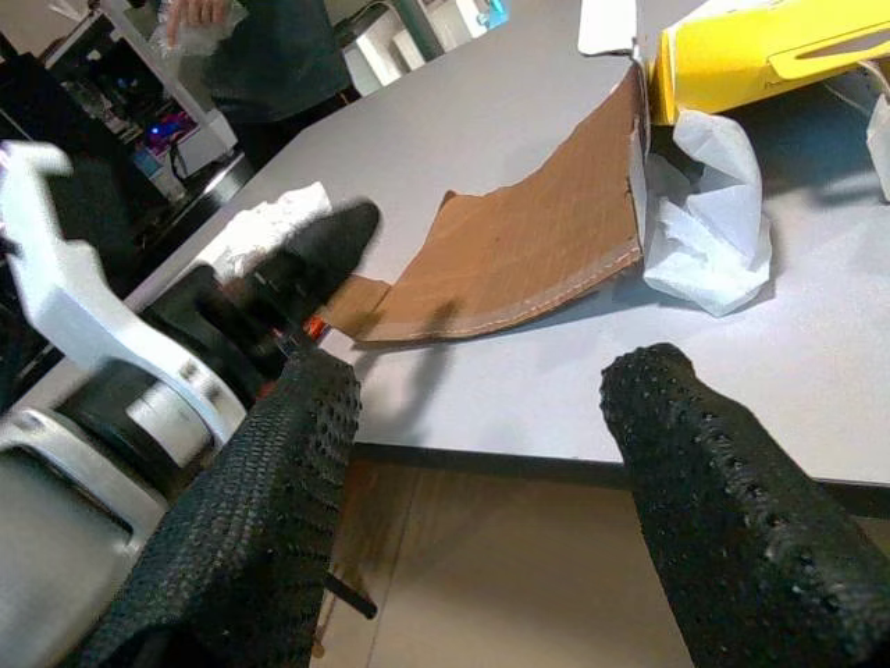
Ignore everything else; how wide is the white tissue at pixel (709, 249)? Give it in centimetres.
I'd put it at 4.1 cm.

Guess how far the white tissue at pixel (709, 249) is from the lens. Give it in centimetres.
The depth is 19.9 cm.

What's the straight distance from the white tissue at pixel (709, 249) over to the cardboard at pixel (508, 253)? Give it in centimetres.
10.8 cm or so.

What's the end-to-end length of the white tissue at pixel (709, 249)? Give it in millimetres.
Somewhere around 63 mm.

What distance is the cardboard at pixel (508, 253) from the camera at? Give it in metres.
The depth is 0.287 m.

